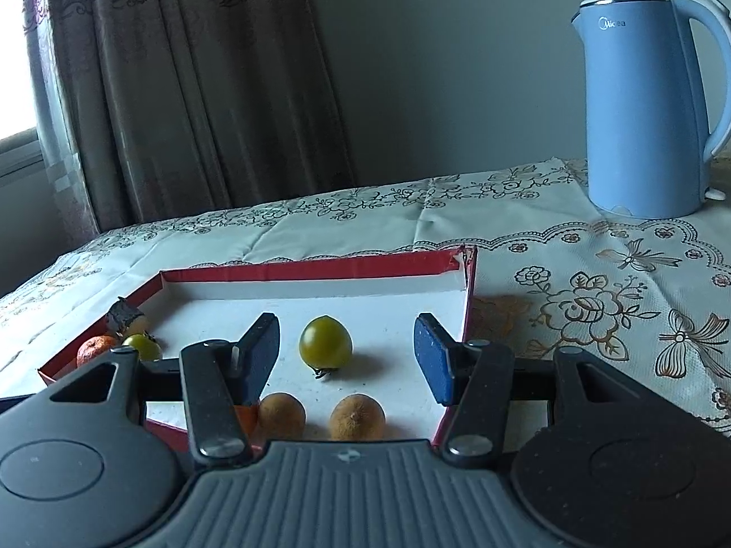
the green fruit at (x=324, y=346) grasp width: 34 millimeters
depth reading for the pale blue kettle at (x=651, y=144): 333 millimeters
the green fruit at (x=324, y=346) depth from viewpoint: 258 millimeters
